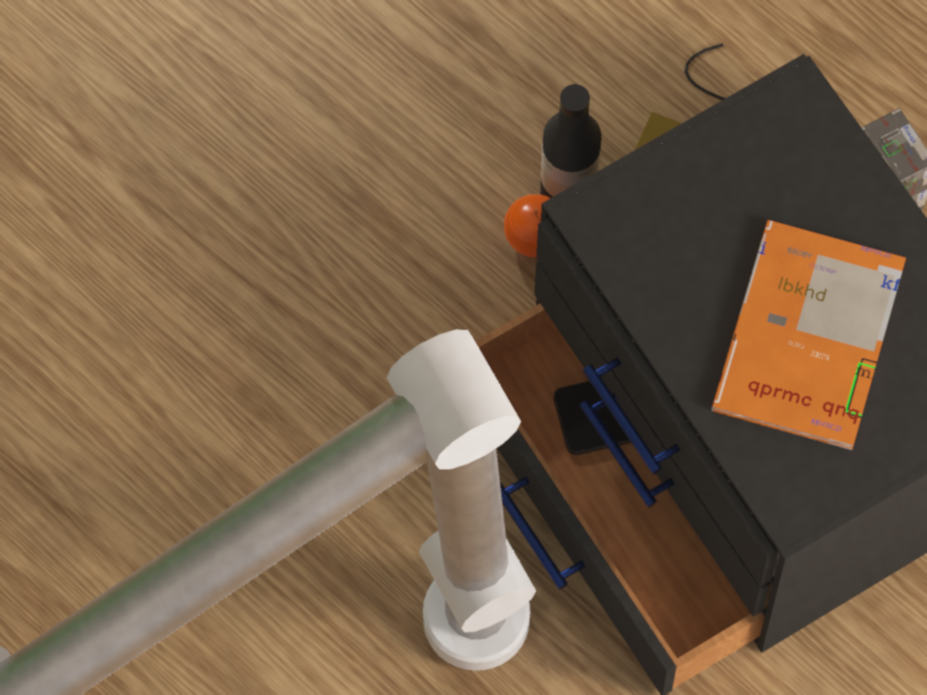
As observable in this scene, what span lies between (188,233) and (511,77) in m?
0.385

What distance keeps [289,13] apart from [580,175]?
0.401 m

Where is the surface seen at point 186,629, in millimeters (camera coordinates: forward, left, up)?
(3938, 279, -285)

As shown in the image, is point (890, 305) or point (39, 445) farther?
point (39, 445)

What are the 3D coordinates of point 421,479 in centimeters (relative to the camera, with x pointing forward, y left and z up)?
(399.8, 4.3, -13.5)

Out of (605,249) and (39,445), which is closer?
(605,249)

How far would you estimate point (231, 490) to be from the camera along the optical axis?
3992 millimetres

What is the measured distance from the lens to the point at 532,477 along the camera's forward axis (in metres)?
3.915

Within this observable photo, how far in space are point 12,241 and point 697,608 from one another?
2.682 feet

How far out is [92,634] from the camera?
335.1 centimetres

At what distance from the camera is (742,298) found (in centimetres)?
374.7

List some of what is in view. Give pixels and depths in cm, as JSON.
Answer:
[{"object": "bottle", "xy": [570, 143], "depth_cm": 395.5}]

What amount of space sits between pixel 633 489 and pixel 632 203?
34.8 centimetres

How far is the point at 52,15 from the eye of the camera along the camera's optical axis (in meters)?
4.189

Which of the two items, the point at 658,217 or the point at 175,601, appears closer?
the point at 175,601

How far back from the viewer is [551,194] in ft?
13.345

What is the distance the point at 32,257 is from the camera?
160.88 inches

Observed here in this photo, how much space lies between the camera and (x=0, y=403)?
4027mm
